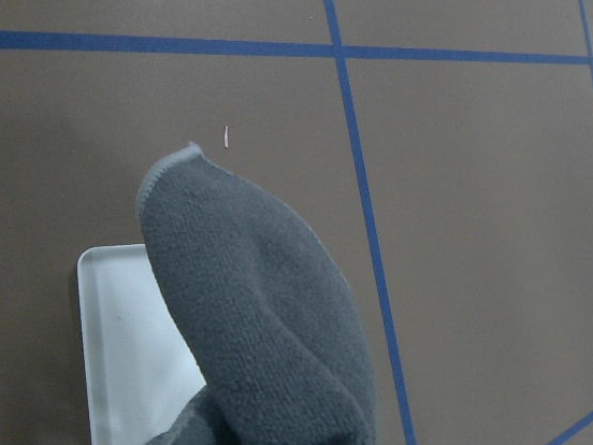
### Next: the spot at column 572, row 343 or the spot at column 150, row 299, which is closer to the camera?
spot at column 150, row 299

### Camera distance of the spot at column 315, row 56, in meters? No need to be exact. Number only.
0.39

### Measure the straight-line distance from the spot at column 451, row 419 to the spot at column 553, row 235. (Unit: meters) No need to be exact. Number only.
0.24

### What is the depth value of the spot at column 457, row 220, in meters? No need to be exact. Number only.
0.46

